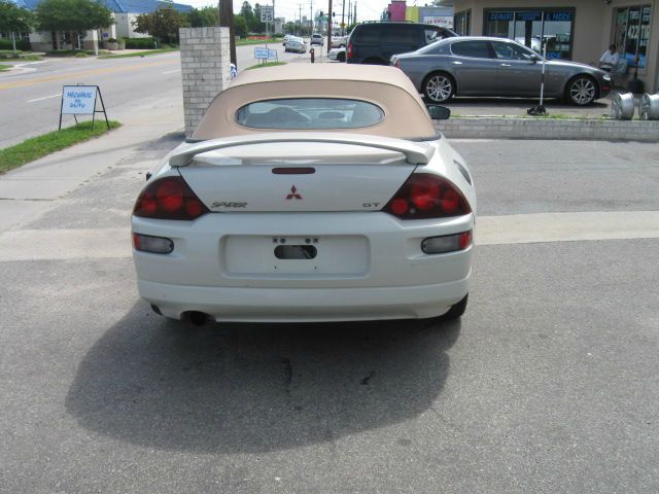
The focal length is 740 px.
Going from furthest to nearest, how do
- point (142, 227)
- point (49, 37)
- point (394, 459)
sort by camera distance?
point (49, 37) → point (142, 227) → point (394, 459)

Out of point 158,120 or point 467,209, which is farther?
point 158,120

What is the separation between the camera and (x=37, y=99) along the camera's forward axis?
75.6 feet

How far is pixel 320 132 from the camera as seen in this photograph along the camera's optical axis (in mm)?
4531

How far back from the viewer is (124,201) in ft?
28.3

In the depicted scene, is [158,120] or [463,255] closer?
[463,255]

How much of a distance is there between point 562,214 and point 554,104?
433 inches

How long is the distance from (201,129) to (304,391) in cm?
203

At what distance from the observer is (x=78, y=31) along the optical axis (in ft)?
218

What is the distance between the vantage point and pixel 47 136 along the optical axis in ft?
45.4

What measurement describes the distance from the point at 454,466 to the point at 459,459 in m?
0.07

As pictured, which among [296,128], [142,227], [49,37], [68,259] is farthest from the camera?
[49,37]

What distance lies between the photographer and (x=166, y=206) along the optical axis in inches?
157

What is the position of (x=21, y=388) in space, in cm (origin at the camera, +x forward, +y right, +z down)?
(411, -171, 79)

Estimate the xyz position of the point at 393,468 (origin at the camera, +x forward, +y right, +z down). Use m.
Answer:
(3.31, 0.29, 0.99)

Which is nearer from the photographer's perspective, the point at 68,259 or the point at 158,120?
the point at 68,259

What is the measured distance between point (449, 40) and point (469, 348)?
47.5 ft

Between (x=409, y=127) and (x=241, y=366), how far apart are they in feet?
6.29

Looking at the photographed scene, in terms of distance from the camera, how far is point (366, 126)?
16.2ft

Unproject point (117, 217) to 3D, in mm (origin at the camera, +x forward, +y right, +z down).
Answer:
(7914, -2264, -314)

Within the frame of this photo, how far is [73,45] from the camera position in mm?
66500

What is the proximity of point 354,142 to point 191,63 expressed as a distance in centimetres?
997

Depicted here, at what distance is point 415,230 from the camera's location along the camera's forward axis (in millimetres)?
3883
